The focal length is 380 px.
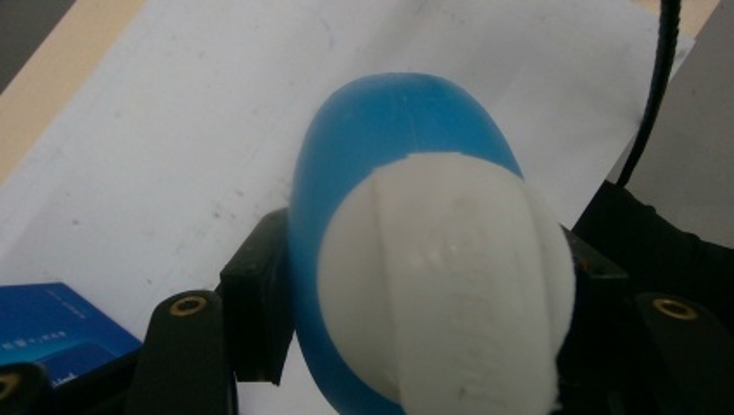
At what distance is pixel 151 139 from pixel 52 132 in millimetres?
110

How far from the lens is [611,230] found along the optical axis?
18.44 inches

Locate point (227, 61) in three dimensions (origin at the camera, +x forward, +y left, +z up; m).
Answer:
(0.395, 0.148, 0.155)

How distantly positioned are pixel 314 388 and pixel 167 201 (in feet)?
0.78

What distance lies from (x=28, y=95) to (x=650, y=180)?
1343mm

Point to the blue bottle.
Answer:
(416,260)

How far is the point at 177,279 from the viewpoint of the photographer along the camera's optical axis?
373 millimetres

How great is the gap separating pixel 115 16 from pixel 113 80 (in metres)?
0.08

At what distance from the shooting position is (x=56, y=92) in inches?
16.02

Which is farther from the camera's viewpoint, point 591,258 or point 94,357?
point 94,357

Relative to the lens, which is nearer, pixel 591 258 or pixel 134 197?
pixel 591 258

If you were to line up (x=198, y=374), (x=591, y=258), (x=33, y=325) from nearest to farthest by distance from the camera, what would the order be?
1. (x=198, y=374)
2. (x=591, y=258)
3. (x=33, y=325)

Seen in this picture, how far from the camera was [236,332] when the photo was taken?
7.4cm

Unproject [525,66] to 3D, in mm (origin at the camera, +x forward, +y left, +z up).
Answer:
(381, -161, 144)

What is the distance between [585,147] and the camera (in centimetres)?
37.1

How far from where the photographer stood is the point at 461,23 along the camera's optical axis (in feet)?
1.27

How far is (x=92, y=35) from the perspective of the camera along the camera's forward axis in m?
0.41

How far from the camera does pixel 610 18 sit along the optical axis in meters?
0.38
